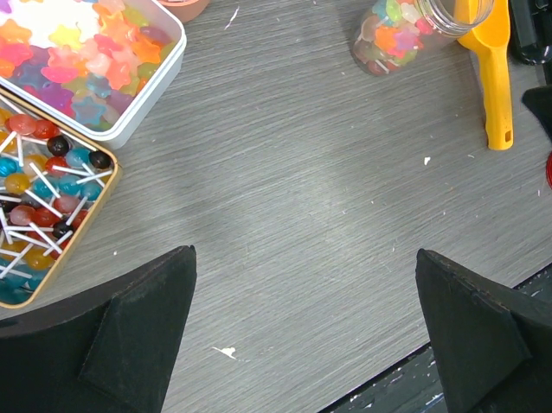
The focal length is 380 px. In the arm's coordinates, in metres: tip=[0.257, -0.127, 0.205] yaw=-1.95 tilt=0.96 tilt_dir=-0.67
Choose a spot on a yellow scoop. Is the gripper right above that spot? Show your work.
Yellow scoop: pixel (485, 41)
Where the gripper would land: (223, 236)
Error right in the image ≈ 0.265 m
Error up in the image ≈ 0.206 m
Image right, in the arm's axes = (cos(yaw), sin(yaw)) = (cos(-1.95), sin(-1.95)) = (-0.370, -0.929)
Image up, in the arm's axes = (-sin(yaw), cos(yaw)) = (0.929, -0.370)
Move = error right × image right + error up × image up = 0.265 × (-0.370, -0.929) + 0.206 × (0.929, -0.370) = (0.093, -0.322) m
Goal = tip + move = (0.257, -0.127) + (0.093, -0.322) = (0.350, -0.449) m
Distance to move = √(0.093² + (-0.322)²) = 0.335 m
Lined up (within 0.02 m)? 0.335 ≥ 0.02, so no
